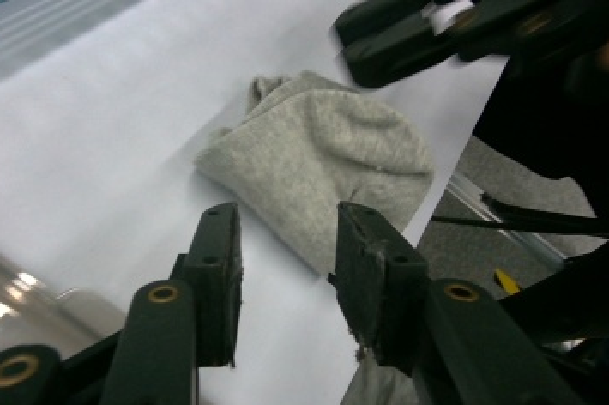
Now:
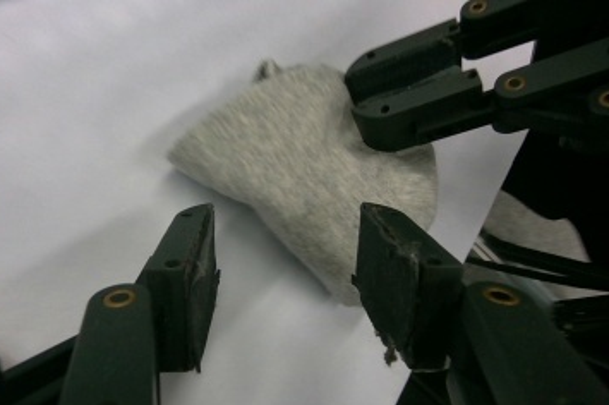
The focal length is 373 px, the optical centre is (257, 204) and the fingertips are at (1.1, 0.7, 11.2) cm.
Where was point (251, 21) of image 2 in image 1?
[242, 39]
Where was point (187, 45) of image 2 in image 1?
[196, 66]
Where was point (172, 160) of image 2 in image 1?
[195, 161]
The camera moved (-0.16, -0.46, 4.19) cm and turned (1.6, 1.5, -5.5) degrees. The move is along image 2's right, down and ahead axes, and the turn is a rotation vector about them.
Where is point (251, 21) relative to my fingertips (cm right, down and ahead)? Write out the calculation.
Same point in image 1: (242, 39)
Lens distortion: small
Without the rotation = (242, 39) rotated by (-1.6, -1.5, 5.5) degrees = (248, 50)
Shift in y = 50 - 21 = 29 px
Pixels from centre = 50 - 204 = -154 px
Depth = (focal length · move down - pixels from centre · move ahead) / shift = (373 · (-0.46) - (-154) · 4.19) / 29 = (-171.58 - (-645.26)) / 29 = 473.68 / 29 = 16.3 cm
Right of the camera = (x - centre x) · depth / focal length = (251 - 257) · 16.3 / 373 = -0.3 cm
Down from the camera = (y - centre y) · depth / focal length = (21 - 204) · 16.3 / 373 = -8.0 cm
From the fingertips = (right, down, depth) - fingertips = (-0.3, -8.0, 16.3) - (1.1, 0.7, 11.2) = (-1.4, -8.7, 5.1) cm
Between the fingers? no
